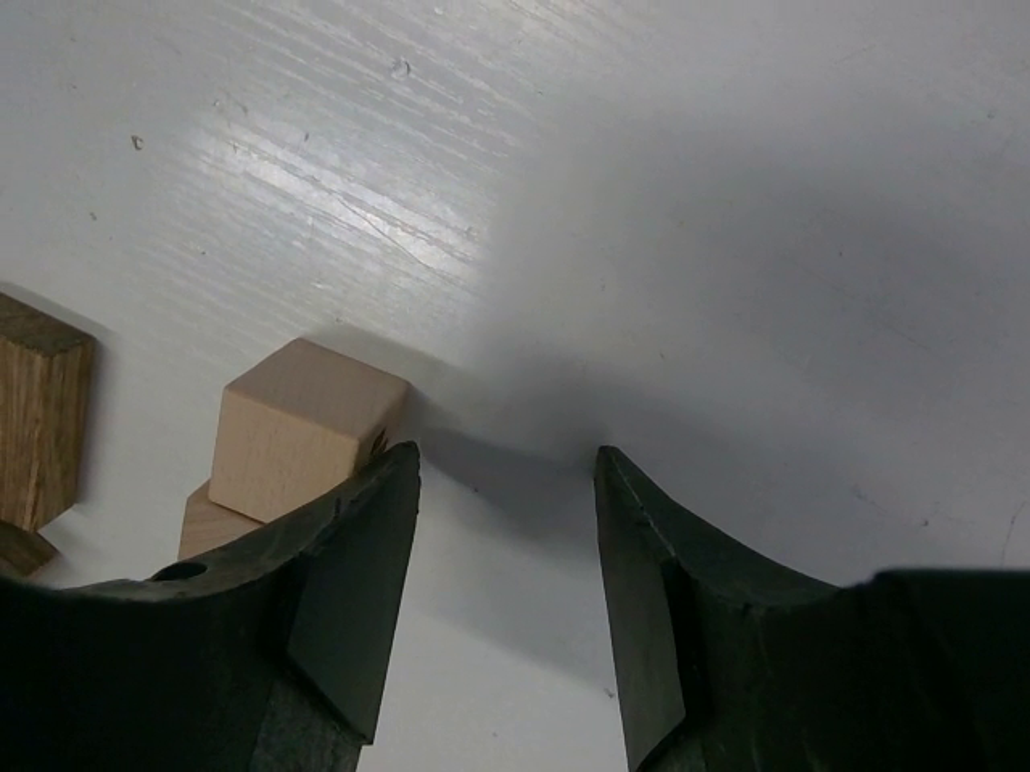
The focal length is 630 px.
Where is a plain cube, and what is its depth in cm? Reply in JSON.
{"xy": [313, 410], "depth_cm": 12.7}
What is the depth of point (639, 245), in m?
0.129
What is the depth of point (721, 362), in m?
0.136
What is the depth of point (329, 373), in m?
0.141
